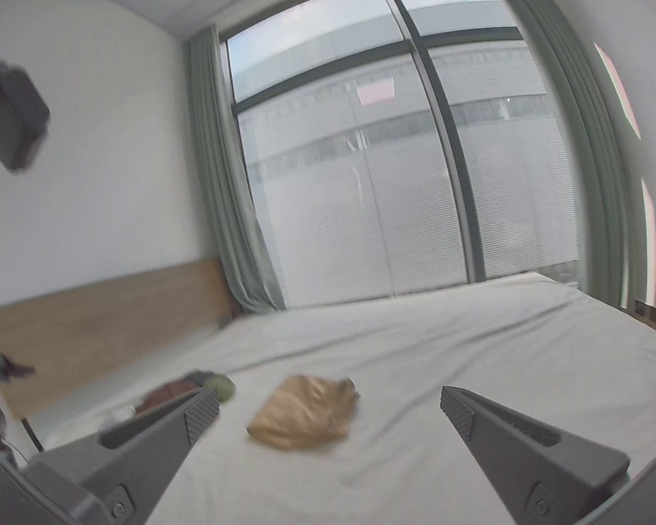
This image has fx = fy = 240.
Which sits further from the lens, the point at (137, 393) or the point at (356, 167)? The point at (356, 167) lies farther out.
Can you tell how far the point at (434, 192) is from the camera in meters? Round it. It's about 1.4 metres away.
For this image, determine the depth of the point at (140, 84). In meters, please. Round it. 1.2 metres or so.
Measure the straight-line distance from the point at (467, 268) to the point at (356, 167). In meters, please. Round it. I get 1.0 metres.
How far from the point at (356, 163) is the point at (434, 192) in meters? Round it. Roughly 0.5 metres in a straight line.
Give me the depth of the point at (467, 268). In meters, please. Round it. I'd say 1.4 metres.
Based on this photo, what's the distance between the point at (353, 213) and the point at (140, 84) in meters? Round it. Estimated: 1.7 metres.
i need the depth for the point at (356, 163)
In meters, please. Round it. About 1.5 metres.
